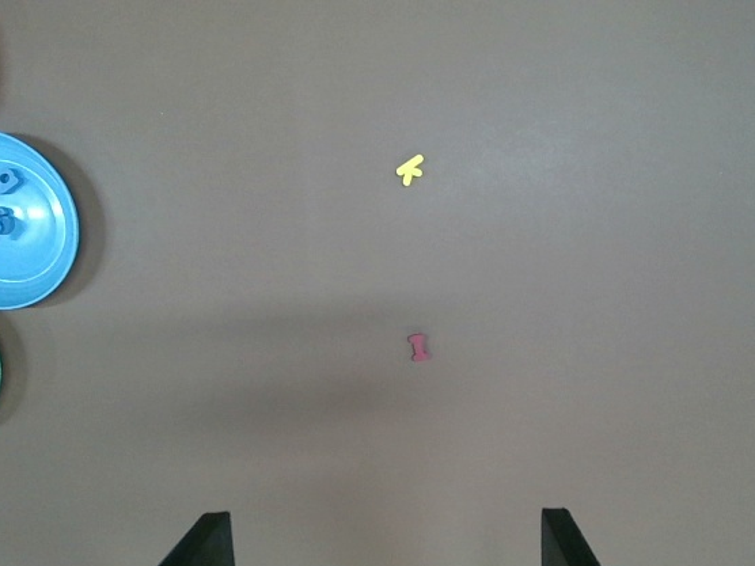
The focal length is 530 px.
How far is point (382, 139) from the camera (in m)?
0.58
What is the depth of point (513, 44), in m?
0.56
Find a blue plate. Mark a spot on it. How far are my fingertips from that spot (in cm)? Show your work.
Where the fingertips would meet: at (386, 519), depth ≈ 16.4 cm
Blue plate: at (30, 213), depth ≈ 59.9 cm
Ahead = object depth − fingertip depth = 59.9 − 16.4 = 43.5 cm
Right of the fingertips ≈ -43.9 cm
Down from the fingertips ≈ -19.1 cm
Distance = √(ahead² + right² + down²) = √(43.5² + (-43.9)² + (-19.1)²) = 64.7 cm
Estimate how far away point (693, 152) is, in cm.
58.3
